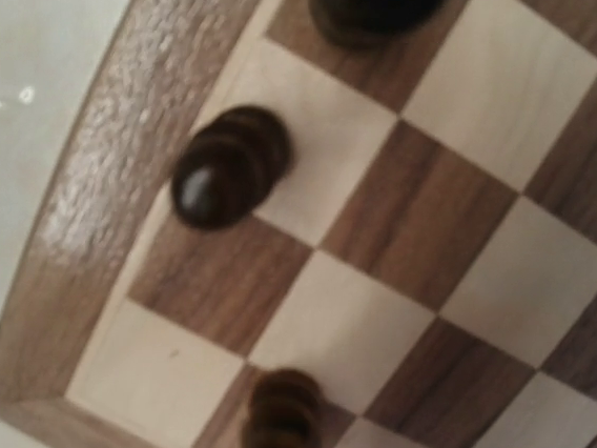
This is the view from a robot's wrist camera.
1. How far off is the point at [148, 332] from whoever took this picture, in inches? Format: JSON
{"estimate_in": 4.5}
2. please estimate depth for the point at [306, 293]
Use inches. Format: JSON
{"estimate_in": 4.4}
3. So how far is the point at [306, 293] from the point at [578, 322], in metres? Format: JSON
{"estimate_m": 0.062}
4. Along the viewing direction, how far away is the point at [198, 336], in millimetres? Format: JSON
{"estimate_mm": 115}
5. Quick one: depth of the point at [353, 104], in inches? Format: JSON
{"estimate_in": 3.9}
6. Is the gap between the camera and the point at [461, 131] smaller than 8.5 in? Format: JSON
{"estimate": true}
